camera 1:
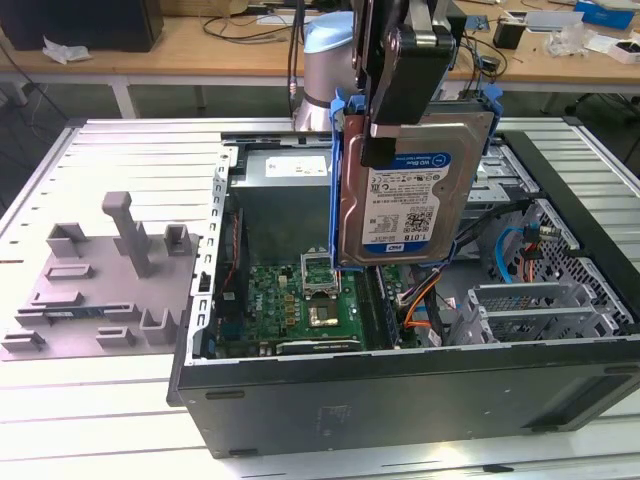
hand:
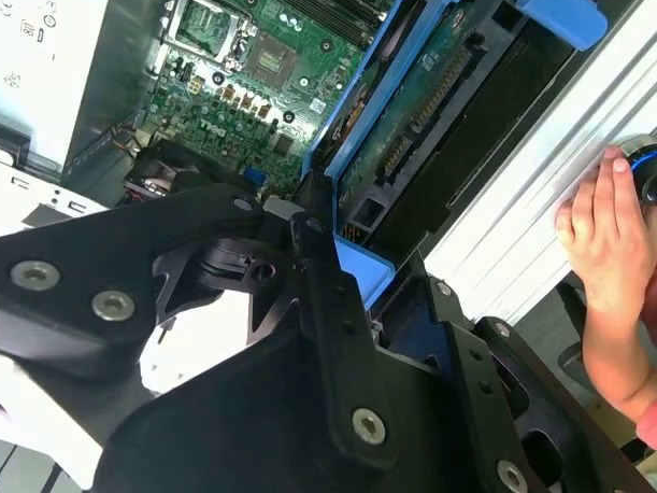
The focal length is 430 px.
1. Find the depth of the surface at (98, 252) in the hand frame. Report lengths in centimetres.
7.4
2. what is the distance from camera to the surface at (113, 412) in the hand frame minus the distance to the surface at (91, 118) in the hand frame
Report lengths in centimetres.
-24.2
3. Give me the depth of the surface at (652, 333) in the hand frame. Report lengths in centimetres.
69.1
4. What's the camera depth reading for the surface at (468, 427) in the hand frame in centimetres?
7.4
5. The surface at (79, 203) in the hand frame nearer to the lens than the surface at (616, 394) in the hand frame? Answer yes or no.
Yes
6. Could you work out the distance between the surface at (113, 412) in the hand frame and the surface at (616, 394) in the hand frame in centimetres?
76.4
